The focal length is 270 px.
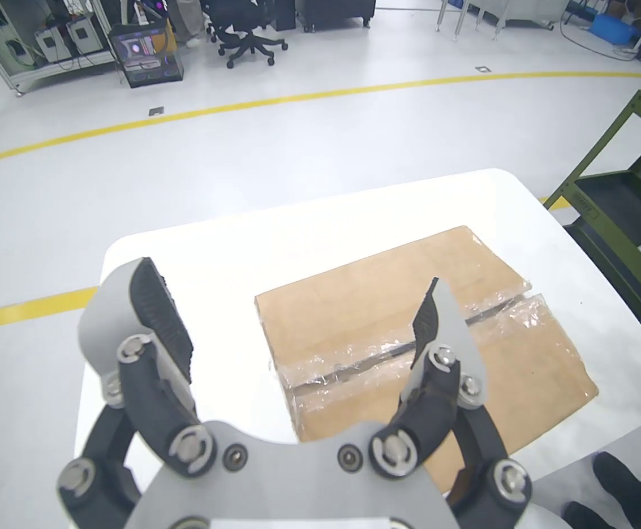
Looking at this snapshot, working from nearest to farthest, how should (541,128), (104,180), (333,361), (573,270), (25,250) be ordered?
1. (333,361)
2. (573,270)
3. (25,250)
4. (104,180)
5. (541,128)

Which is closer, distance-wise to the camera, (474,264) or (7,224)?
(474,264)

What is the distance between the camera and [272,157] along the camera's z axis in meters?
1.71

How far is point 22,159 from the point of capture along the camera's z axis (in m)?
1.61

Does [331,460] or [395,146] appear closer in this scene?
[331,460]

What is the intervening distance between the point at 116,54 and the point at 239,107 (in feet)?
3.85

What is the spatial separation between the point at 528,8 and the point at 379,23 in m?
1.72

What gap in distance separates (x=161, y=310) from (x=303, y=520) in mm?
78

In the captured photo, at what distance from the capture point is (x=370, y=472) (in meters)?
0.06

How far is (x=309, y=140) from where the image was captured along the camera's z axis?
5.989ft

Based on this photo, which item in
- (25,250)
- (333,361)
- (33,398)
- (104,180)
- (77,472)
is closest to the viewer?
(77,472)

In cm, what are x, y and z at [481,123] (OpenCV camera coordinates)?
(114.8, -100.7, 197.6)

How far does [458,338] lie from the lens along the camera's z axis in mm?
98

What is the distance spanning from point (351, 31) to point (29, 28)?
3.17 meters

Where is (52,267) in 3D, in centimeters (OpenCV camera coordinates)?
(-132.5, 1.2, 116.9)

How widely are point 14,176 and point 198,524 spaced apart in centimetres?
257.7

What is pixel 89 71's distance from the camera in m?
2.35

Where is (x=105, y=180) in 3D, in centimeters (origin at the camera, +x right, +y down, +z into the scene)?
(-132.9, -52.6, 152.2)

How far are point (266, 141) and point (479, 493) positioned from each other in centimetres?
198.7

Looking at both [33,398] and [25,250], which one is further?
[25,250]

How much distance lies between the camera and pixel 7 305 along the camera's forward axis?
41.10 inches

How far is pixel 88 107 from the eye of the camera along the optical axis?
198.4 cm

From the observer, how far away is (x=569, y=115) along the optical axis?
2.15 metres
